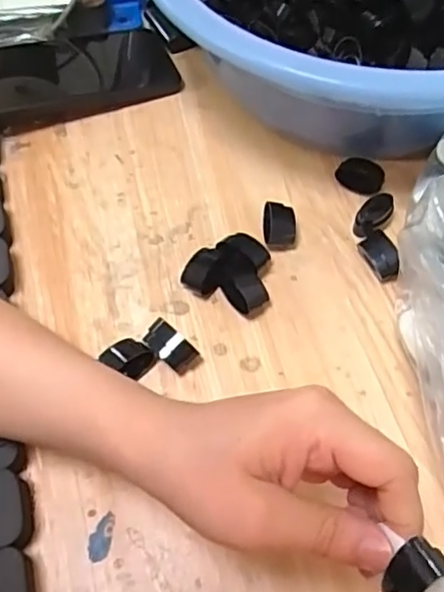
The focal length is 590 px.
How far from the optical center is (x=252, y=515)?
0.721ft

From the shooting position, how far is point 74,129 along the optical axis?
1.552 feet

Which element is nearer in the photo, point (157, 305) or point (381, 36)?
point (157, 305)

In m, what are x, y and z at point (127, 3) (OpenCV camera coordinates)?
(-0.086, -0.270, 0.548)

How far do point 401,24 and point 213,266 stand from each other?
23.4 cm

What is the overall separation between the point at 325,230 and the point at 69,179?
19.2 centimetres

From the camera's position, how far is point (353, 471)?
0.217 meters

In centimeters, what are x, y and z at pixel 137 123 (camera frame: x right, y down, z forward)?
(-6.7, -13.8, 47.7)

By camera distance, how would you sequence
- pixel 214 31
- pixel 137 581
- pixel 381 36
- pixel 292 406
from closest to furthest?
pixel 292 406 < pixel 137 581 < pixel 214 31 < pixel 381 36

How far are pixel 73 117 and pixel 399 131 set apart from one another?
0.255 meters

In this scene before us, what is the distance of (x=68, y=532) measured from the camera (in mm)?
314

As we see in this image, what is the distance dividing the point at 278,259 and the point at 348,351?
8.0 cm

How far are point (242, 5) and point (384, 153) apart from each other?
0.482 ft

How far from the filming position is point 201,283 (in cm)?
37.9

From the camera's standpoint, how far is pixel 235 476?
0.727ft

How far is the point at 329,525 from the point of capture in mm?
221

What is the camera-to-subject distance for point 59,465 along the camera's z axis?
0.330m

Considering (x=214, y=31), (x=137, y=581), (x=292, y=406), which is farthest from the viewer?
(x=214, y=31)

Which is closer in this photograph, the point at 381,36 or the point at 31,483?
the point at 31,483

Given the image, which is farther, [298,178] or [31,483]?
[298,178]

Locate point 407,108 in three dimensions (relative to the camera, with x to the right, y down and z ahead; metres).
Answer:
(0.120, -0.121, 0.374)

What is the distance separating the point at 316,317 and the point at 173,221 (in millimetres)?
122

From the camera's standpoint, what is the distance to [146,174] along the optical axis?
17.59 inches
